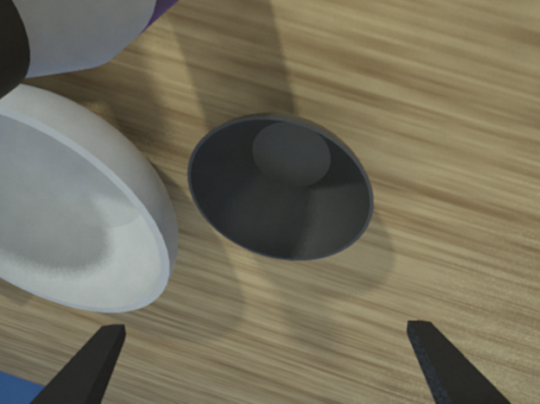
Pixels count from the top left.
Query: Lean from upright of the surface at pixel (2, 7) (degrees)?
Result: 0
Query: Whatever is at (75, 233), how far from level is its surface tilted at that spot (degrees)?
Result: 31
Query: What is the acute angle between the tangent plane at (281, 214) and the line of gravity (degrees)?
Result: 37
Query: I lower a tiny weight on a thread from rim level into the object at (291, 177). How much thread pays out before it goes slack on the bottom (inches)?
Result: 1.2
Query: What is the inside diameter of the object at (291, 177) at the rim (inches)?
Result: 3.2
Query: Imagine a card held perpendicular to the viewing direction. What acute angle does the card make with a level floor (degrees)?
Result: 45
